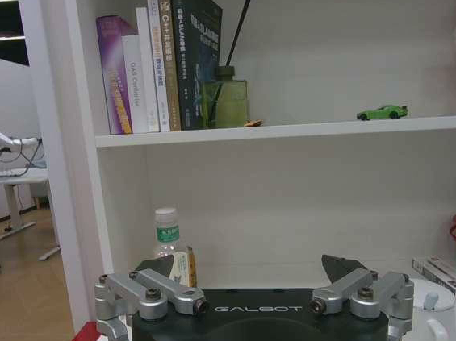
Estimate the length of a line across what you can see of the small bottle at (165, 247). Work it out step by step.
Real size ≈ 6.1 cm
Endpoints: (154, 249), (187, 246)
Size in pixels = √((187 - 154)² + (249 - 246)²) = 33 px
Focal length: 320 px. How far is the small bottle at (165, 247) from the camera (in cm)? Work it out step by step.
Depth = focal length × real size / size in pixels = 320 × 6.1 / 33 = 59.2 cm
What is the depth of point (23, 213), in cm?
461.4
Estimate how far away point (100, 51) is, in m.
0.558
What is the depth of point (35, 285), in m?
2.393
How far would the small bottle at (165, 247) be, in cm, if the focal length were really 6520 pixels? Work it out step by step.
Depth = focal length × real size / size in pixels = 6520 × 6.1 / 33 = 1205.2 cm
